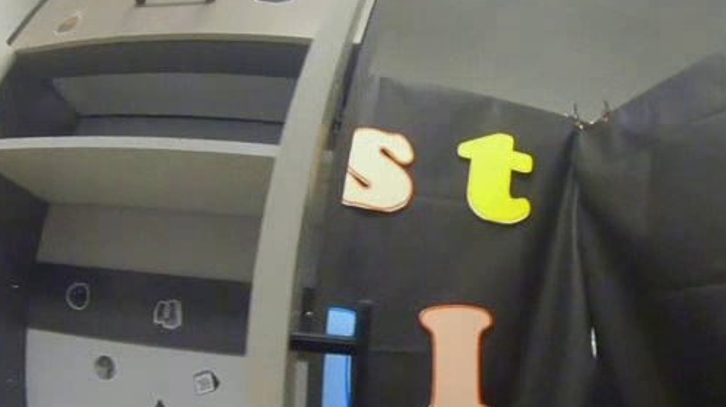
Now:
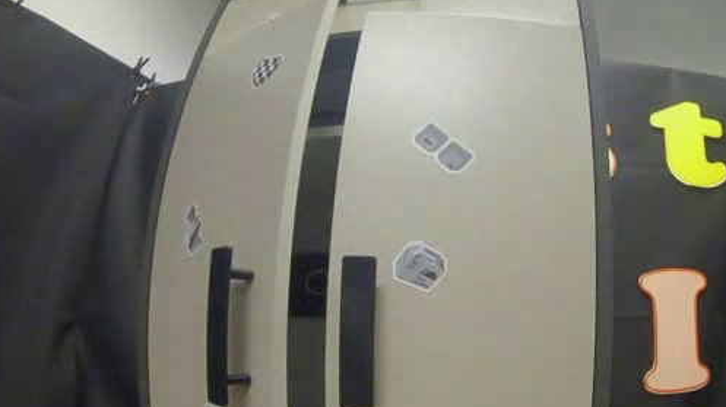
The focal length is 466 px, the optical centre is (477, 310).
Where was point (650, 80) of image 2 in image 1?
[468, 108]
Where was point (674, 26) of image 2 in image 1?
[510, 57]
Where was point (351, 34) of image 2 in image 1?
[138, 37]
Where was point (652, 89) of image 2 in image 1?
[467, 117]
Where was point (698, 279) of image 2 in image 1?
[484, 317]
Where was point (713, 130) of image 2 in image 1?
[523, 165]
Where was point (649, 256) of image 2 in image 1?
[433, 290]
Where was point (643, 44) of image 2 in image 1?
[471, 72]
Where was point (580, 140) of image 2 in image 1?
[310, 170]
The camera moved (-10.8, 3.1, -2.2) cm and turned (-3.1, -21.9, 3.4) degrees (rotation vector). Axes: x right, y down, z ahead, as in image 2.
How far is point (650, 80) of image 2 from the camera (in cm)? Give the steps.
In image 1: (468, 108)
Lens distortion: too large to triangulate
Depth: about 104.6 cm
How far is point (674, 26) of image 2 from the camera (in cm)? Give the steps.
In image 1: (510, 57)
Lens distortion: too large to triangulate
Depth: about 103.2 cm
